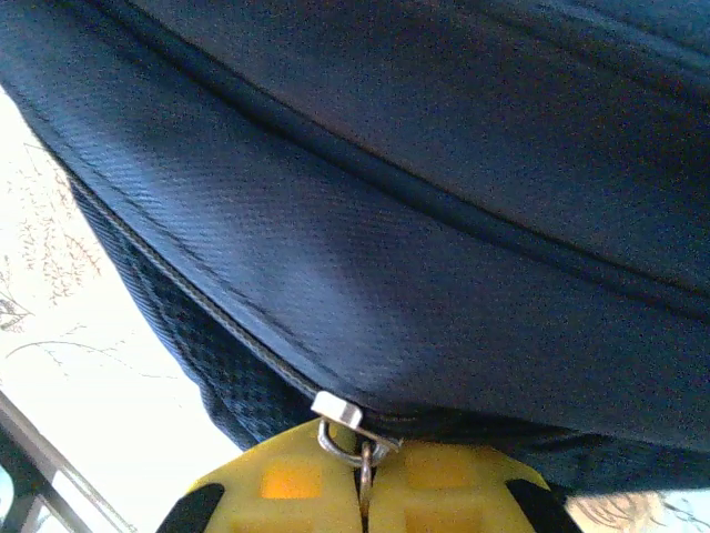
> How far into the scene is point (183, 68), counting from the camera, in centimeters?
9.8
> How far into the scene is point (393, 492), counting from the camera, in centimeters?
6.3
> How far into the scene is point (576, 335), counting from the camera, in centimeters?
7.3
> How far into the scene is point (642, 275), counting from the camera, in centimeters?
7.7
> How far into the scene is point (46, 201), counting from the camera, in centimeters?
21.4
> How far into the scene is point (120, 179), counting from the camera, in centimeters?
9.1
